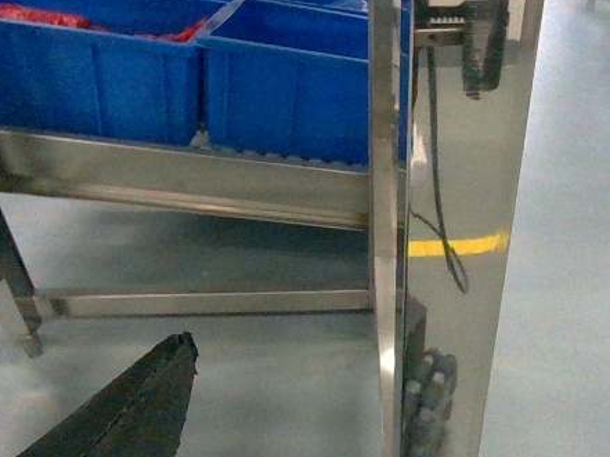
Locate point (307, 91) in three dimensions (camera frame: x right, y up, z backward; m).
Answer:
(0.005, 0.209, -0.843)

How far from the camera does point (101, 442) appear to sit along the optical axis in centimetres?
7.8

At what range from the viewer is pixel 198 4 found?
3.533ft

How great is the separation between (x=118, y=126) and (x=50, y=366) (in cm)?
39.6

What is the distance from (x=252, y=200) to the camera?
89.2cm

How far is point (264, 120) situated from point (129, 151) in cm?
20.6

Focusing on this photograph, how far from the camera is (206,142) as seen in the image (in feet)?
2.984

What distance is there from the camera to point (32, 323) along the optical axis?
2.999 ft

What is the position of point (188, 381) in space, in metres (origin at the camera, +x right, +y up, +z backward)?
(-0.021, -0.028, -0.104)

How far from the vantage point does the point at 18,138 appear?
2.819ft

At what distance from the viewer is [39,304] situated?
3.121 feet

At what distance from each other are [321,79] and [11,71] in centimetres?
45.0

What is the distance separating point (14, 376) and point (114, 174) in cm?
35.2

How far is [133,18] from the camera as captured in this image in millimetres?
1106

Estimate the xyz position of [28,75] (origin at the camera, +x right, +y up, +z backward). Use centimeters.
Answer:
(-40.2, 22.6, -85.1)

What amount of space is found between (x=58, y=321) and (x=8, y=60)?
440mm

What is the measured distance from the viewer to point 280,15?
42.96 inches
